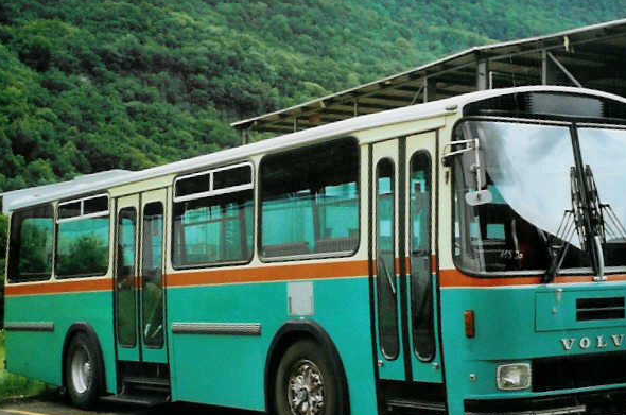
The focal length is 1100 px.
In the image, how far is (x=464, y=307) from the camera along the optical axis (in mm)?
7446

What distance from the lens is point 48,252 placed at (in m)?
14.1

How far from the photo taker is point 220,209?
34.5 feet

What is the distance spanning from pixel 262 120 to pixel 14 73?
7901mm

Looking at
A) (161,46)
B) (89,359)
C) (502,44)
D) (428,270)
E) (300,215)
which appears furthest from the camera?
(161,46)

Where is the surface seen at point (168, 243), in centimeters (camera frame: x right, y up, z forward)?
(-149, -37, 1140)

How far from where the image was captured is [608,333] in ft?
25.5

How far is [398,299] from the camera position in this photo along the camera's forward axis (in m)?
8.08

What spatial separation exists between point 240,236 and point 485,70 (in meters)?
13.2

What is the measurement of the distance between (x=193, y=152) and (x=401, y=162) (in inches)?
1014

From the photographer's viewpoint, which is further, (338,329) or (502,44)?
(502,44)

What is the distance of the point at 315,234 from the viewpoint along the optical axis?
29.7 ft

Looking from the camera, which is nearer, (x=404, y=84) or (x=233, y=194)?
(x=233, y=194)

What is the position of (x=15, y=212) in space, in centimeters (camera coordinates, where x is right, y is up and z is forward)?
(-405, -7, 1513)

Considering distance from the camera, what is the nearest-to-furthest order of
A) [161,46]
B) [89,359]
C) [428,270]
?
[428,270] → [89,359] → [161,46]

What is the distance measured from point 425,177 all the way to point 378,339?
129cm

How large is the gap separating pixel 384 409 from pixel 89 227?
19.7 ft

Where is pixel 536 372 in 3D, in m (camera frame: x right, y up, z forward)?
(1.52, -1.12, 7.44)

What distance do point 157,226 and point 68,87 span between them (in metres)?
24.1

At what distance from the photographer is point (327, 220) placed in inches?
351

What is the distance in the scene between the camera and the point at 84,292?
13.2 m

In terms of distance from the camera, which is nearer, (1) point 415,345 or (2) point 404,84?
(1) point 415,345

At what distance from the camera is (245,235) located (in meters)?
10.0
